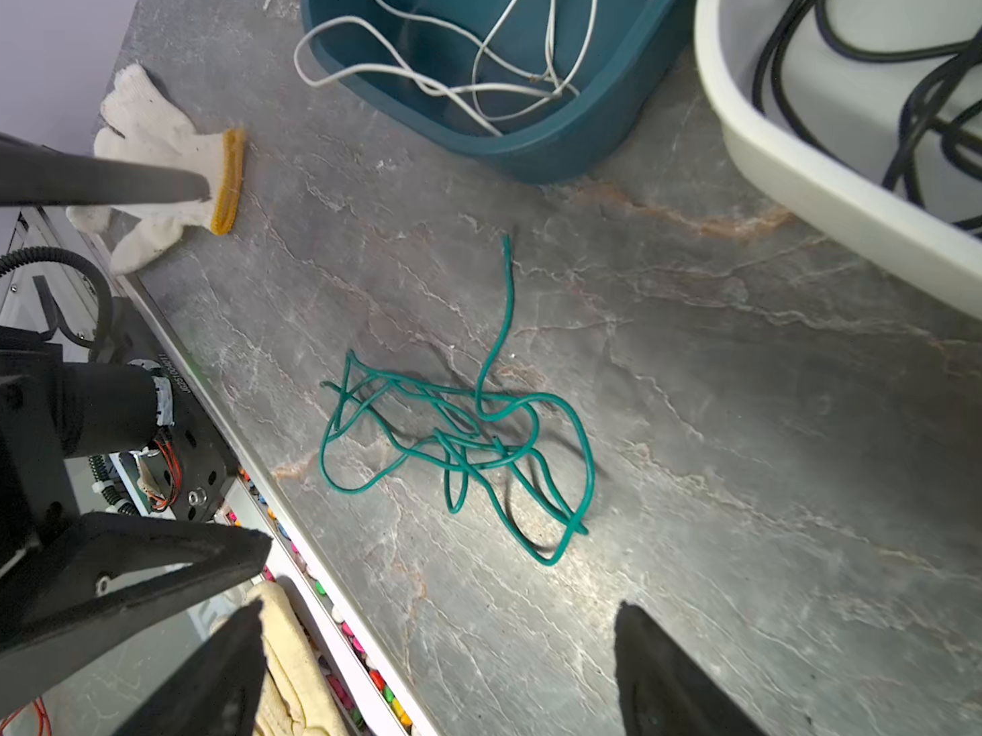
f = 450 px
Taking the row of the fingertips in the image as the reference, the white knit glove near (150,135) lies above it.
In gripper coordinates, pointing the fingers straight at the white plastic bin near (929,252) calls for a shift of 12.0 cm right and 6.3 cm up.
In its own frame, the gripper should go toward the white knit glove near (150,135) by 22.1 cm left and 8.5 cm up.
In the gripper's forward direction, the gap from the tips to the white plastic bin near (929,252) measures 4.7 cm.
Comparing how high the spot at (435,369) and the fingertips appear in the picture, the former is higher.
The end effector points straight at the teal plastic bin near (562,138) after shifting 4.5 cm right and 8.5 cm up.
